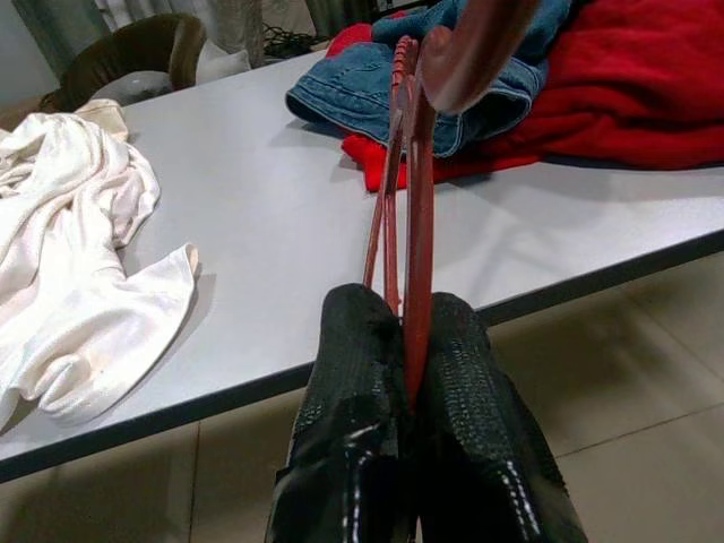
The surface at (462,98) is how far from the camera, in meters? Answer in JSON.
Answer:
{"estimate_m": 0.061}
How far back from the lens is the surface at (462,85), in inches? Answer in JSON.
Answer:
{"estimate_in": 2.3}
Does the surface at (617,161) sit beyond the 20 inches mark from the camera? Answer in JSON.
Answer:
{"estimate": false}
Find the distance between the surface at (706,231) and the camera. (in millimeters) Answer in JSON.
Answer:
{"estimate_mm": 235}
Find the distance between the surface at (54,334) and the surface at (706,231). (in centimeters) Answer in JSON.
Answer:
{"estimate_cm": 35.1}
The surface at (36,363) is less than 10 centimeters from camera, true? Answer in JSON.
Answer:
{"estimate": false}
